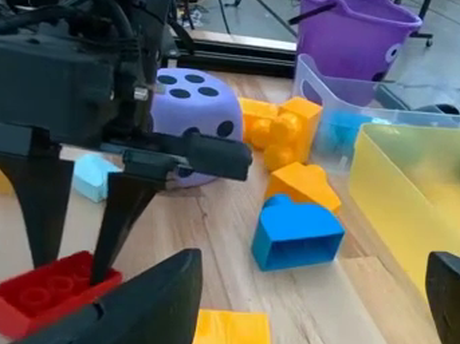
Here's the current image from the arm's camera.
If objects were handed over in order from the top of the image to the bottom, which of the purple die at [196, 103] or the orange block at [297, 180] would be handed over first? The purple die
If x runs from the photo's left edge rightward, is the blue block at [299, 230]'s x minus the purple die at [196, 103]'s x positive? Yes
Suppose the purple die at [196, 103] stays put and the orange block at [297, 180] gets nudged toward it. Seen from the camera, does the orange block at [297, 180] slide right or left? Left
